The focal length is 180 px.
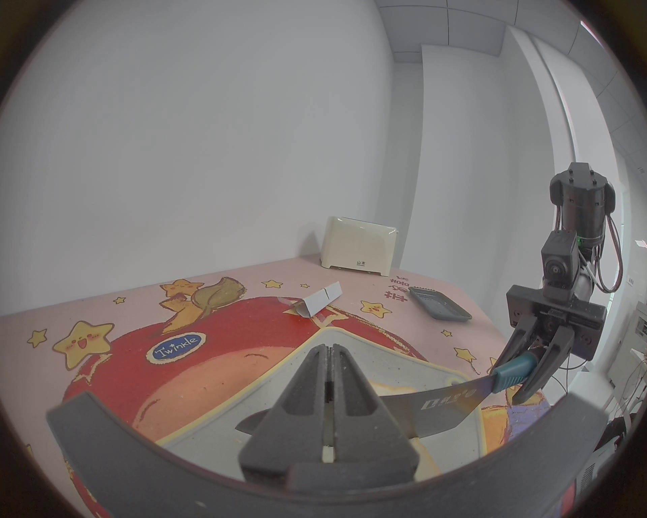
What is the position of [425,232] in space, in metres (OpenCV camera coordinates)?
(0.730, -0.202, 1.197)

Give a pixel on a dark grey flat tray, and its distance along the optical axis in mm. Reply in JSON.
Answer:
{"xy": [439, 304], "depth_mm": 379}

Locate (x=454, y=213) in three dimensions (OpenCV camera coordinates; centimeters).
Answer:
(92.9, -33.2, 109.5)

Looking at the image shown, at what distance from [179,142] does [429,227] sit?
1.40 metres

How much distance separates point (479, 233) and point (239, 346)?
1.54m

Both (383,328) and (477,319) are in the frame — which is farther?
(477,319)

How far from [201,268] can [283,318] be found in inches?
8.33

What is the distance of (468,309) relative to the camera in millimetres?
378

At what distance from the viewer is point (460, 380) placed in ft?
0.49

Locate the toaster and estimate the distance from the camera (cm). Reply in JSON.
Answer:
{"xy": [358, 246], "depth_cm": 53.7}

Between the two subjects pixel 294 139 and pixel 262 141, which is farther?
pixel 294 139

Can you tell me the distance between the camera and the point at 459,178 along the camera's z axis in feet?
3.40

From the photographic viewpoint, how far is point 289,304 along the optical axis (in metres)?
0.28

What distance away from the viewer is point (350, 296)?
36.2 cm

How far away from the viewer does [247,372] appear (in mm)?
136

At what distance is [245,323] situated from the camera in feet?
0.68

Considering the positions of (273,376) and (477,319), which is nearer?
(273,376)

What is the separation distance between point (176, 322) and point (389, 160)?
4.901ft

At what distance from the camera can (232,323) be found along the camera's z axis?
199 millimetres
